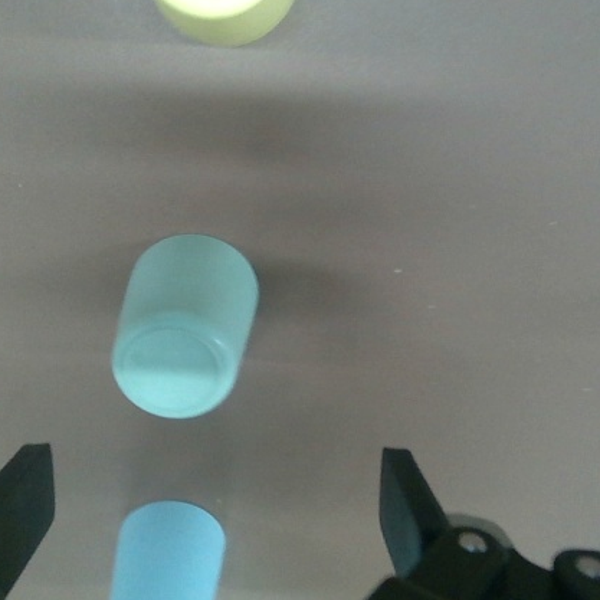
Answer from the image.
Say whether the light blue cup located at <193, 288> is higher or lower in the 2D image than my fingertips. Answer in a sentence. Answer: The light blue cup located at <193, 288> is higher in the 2D image.
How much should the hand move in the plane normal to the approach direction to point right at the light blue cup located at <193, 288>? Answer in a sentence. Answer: You'd go 0.8 inches left and 1.3 inches up.
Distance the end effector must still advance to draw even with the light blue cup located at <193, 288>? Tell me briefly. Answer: Something like 4.3 inches.
